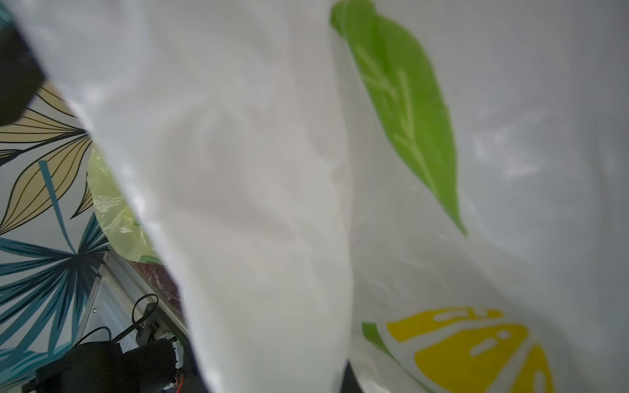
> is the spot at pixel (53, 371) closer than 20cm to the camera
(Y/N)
N
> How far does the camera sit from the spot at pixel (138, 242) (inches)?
That's 12.5in.
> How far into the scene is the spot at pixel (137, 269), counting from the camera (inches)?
About 17.5in from the camera.
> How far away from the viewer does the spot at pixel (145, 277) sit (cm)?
Estimated at 42.7cm.
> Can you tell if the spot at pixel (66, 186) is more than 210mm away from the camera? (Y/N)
Y
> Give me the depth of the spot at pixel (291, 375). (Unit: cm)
The depth is 8.1cm.
